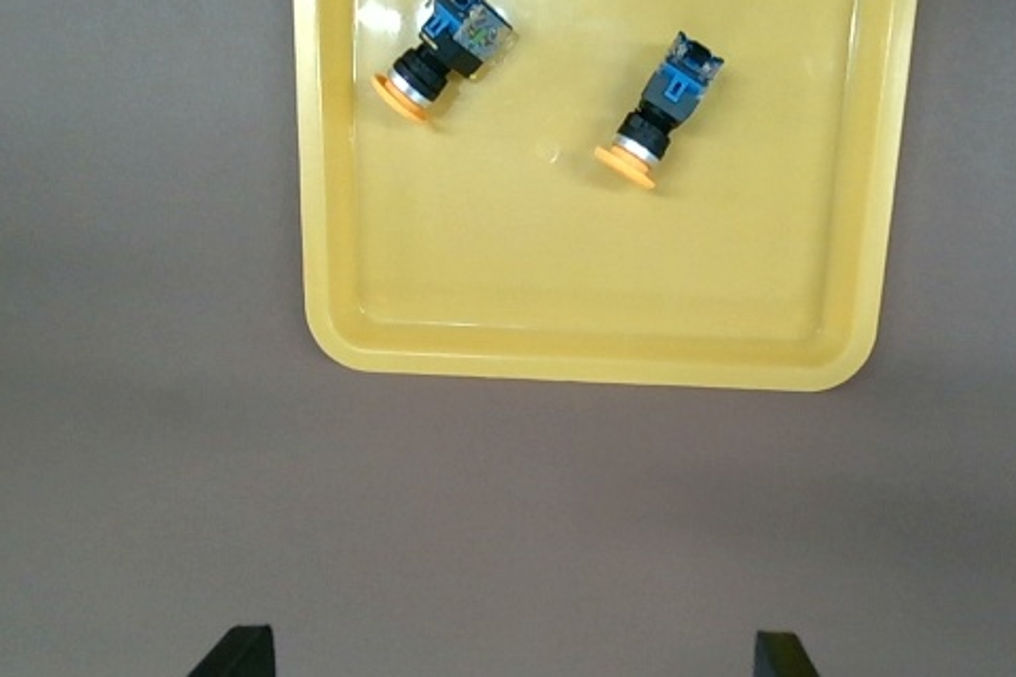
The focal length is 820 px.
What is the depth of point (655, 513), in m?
0.535
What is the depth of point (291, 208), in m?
0.500
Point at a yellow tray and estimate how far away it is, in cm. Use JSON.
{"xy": [475, 244], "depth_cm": 50.0}
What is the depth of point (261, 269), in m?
0.509
